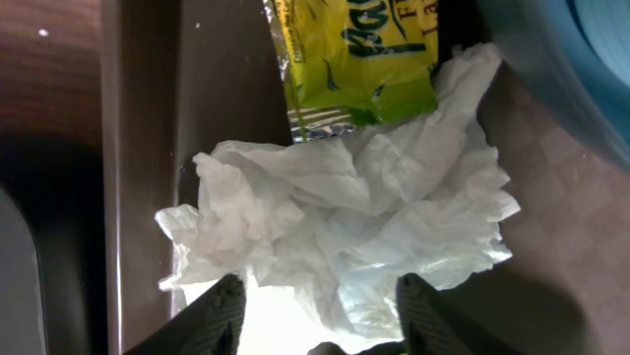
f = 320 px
(1) Let me check the distance from the yellow-green snack wrapper seen at (x=359, y=53) to the surface at (x=91, y=47). Give it in m. Format: JSON
Solution: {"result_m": 0.081}
(2) Let me check the distance from the crumpled white tissue seen at (x=354, y=222) to the surface at (x=514, y=145). Give it in m. Format: JSON
Solution: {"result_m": 0.061}
(3) Let me check the distance from the surface at (x=36, y=132) to the surface at (x=300, y=322). Give it in m. Format: JSON
Solution: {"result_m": 0.104}
(4) Let me check the distance from the surface at (x=53, y=58) to the surface at (x=403, y=61). Give it in m. Format: JSON
Solution: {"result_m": 0.104}
(5) How far does the camera sit from the crumpled white tissue seen at (x=354, y=222)? Give it in m. Format: JSON
Solution: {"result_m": 0.092}
(6) From where the camera stands, is the yellow-green snack wrapper seen at (x=359, y=53) or the surface at (x=514, y=145) closer? Format: JSON
Solution: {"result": "yellow-green snack wrapper seen at (x=359, y=53)"}
(7) Compute the depth of the surface at (x=300, y=322) in camera coordinates. Give it in m. Format: JSON
Solution: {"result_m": 0.097}
(8) How far away does the surface at (x=403, y=61) sit from the point where this was shot? Give it in m. Format: JSON
Solution: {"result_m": 0.082}
